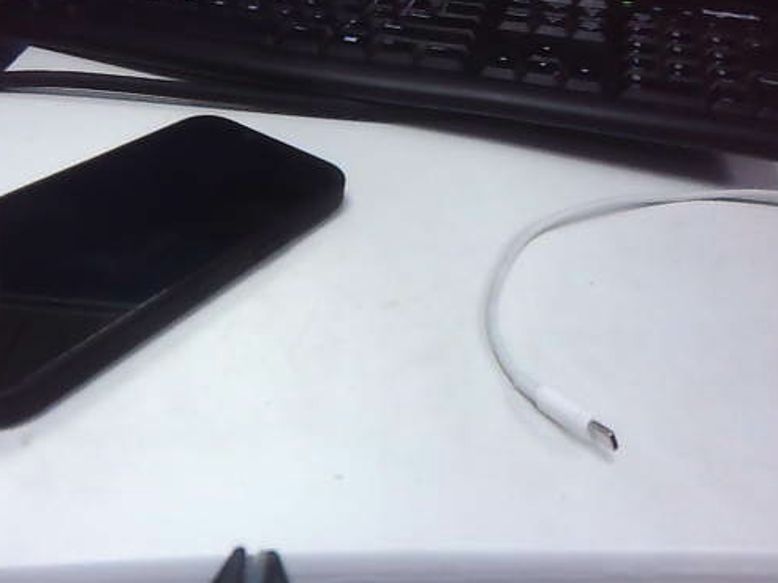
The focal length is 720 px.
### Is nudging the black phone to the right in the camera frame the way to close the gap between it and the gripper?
yes

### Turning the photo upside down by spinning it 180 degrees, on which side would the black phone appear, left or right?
right

